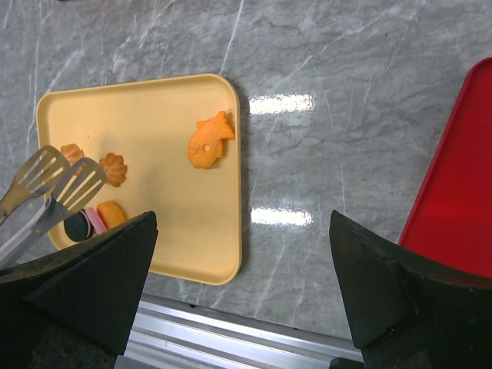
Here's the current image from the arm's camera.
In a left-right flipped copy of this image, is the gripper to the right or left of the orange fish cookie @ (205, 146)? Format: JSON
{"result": "left"}

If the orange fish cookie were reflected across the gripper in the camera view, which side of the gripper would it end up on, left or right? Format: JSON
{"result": "right"}

